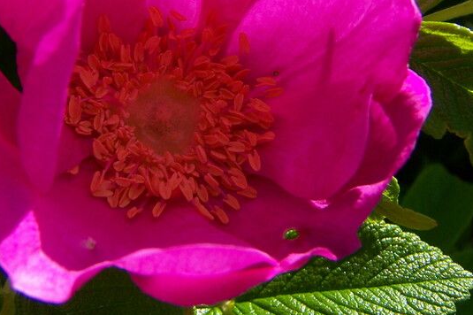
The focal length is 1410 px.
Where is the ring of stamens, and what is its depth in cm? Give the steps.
Location: (170, 119)
Opposite edges: (94, 49), (255, 193)
Apparent span = sqrt((255 - 94)**2 + (193 - 49)**2) = 216 px
True span ~ 3.1 cm
Distance from the camera = focal length * true span / apparent span = 1410 * 3.1 / 216 = 20.2 cm
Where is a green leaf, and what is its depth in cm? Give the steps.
Location: (362, 288)
Opposite edges: (233, 310), (469, 272)
Apparent span = sqrt((469 - 233)**2 + (310 - 272)**2) = 239 px
True span ~ 3.3 cm
Distance from the camera = focal length * true span / apparent span = 1410 * 3.3 / 239 = 19.5 cm
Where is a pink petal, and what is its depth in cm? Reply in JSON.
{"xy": [169, 244], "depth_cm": 17.8}
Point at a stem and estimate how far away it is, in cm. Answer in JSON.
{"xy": [453, 12], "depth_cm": 19.6}
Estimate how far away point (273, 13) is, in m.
0.194
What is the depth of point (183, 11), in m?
0.197
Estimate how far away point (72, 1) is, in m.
0.163
